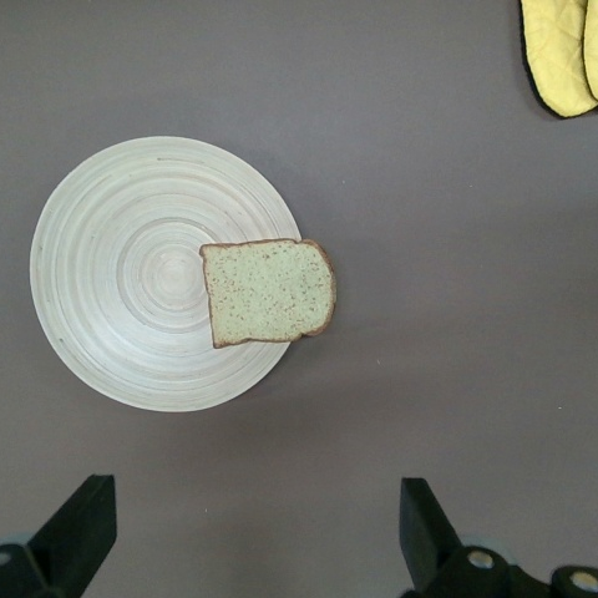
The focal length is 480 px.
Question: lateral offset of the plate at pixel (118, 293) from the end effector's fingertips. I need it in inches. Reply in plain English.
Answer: With respect to the gripper tips, the lateral displacement of the plate at pixel (118, 293) is 7.3in to the left.

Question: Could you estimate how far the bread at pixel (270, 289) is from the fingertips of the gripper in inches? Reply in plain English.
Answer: The gap between the jaw tips and the bread at pixel (270, 289) is about 14.1in.

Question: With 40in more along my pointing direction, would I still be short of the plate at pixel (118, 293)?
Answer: Nope

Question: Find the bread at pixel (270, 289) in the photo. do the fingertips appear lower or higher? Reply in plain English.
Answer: The fingertips are lower in the photo.

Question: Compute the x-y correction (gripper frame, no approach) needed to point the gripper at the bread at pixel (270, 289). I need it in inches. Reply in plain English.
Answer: To line the gripper up with the bread at pixel (270, 289) in its own frame, it should move 0.4in to the left and 1.8in up.

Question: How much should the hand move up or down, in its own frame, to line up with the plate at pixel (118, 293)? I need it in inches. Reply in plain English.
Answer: The TCP, moving up or down in the gripper's frame to center on the plate at pixel (118, 293), needs to go 1.6in up.

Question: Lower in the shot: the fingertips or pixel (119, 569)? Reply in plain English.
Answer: Pixel (119, 569) is lower in the shot.

